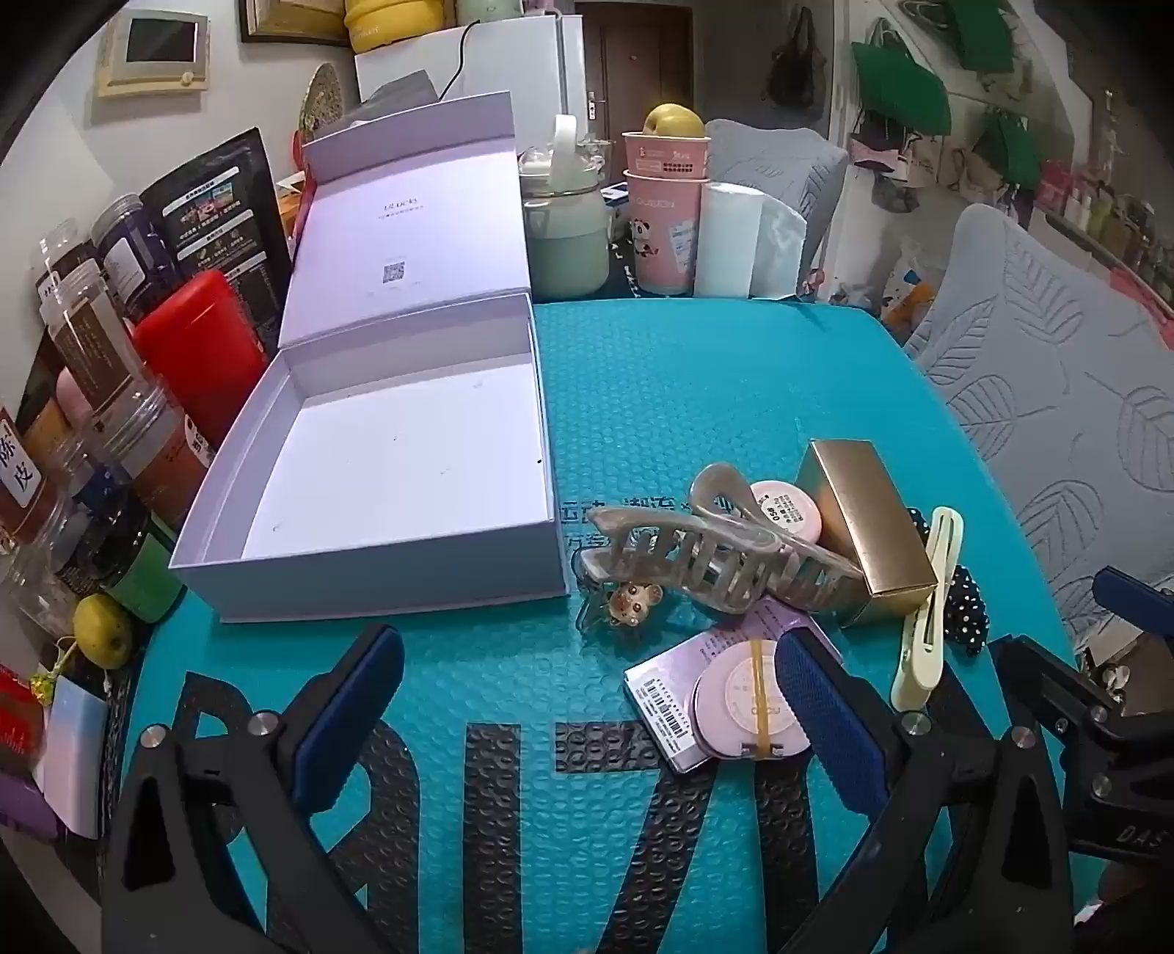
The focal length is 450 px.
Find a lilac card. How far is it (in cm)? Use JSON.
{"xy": [668, 690], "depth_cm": 16.9}
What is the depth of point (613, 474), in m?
0.268
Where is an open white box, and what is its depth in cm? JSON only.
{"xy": [396, 455], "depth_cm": 28.7}
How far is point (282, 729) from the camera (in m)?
0.060
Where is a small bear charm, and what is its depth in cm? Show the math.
Pixel: (631, 602)
Endpoints: (607, 603), (651, 607)
Span in pixels = √((651 − 607)² + (607 − 603)²) = 44 px
True span ≈ 1.8 cm
Depth = focal length × true span ÷ span in pixels = 450 × 1.8 ÷ 44 = 18.4 cm
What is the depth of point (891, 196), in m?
1.256
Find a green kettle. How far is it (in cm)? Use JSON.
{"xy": [565, 227], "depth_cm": 36.6}
